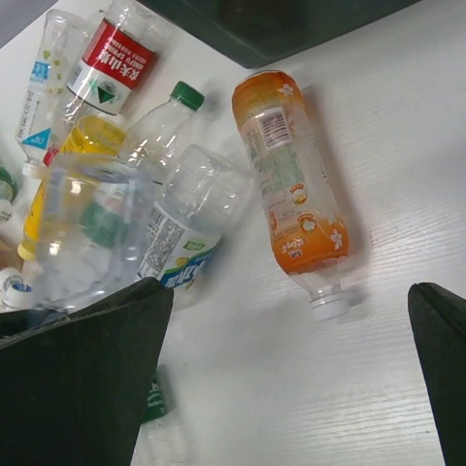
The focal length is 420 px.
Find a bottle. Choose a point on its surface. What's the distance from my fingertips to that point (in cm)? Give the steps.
Where the fingertips would meet: pixel (287, 282), depth ≈ 14.9 cm
Bottle: pixel (308, 228), depth ≈ 32.9 cm
Forward = object depth - fingertip depth = 32.9 - 14.9 = 18.0 cm
Right of the fingertips ≈ 1.3 cm
Down from the fingertips ≈ -2.0 cm
Straight-line distance = √(forward² + right² + down²) = √(18.0² + 1.3² + (-2.0)²) = 18.2 cm
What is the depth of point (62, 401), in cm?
8.1
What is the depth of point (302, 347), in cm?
38.8
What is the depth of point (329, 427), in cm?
36.9
